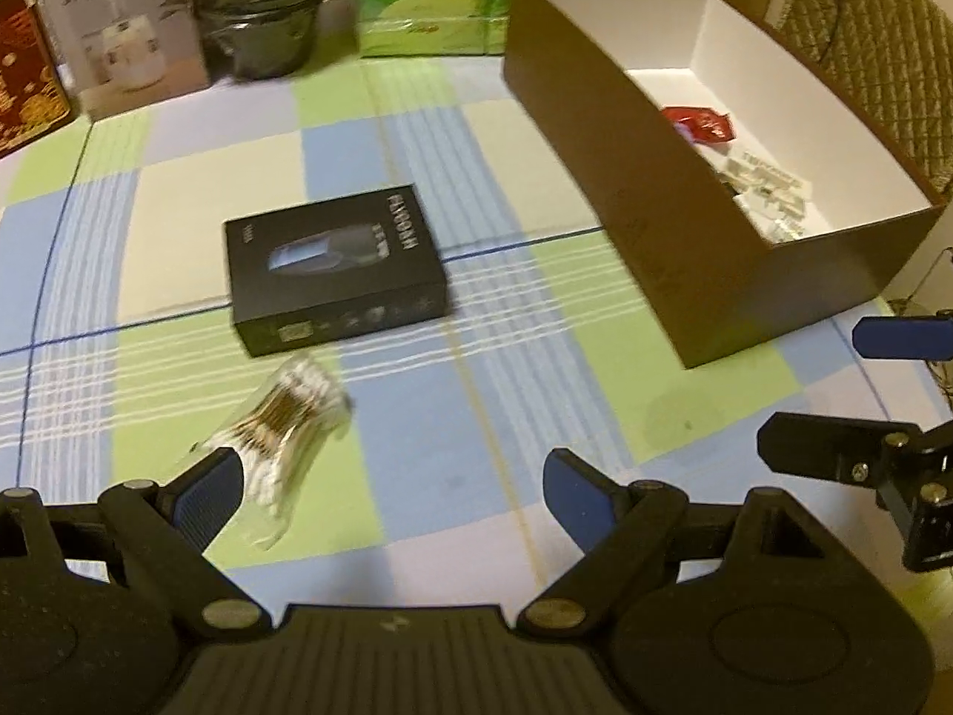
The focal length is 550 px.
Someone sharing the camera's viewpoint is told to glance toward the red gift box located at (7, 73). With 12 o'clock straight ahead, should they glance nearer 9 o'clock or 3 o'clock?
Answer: 9 o'clock
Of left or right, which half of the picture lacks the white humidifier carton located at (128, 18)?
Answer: right
